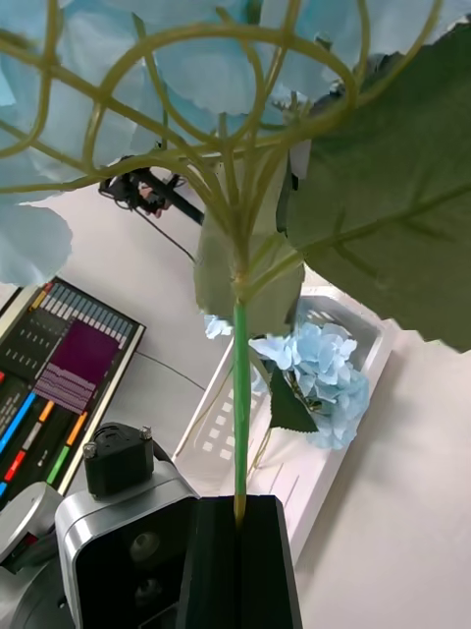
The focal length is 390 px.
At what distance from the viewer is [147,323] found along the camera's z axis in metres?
2.021

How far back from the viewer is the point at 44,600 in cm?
17.6

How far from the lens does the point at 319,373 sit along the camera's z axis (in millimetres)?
424

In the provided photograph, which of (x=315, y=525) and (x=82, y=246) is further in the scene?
(x=82, y=246)

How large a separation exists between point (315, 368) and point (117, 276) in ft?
5.521

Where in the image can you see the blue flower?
[206, 80]

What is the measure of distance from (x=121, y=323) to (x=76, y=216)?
0.566 m

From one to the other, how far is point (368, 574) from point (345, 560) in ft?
0.104

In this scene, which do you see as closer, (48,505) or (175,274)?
(48,505)

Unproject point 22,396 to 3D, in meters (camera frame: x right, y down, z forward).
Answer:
(-0.885, 0.343, 1.626)

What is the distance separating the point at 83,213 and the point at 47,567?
191.0cm

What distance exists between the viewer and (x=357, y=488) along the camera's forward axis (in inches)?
17.50

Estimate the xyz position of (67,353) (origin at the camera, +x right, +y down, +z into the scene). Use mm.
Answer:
(-745, 171, 1757)

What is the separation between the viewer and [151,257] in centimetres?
201.2

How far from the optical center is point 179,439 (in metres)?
2.164

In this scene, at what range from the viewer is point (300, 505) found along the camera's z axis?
0.494m

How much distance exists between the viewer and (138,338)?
1.935 m

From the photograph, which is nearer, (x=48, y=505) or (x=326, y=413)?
(x=48, y=505)
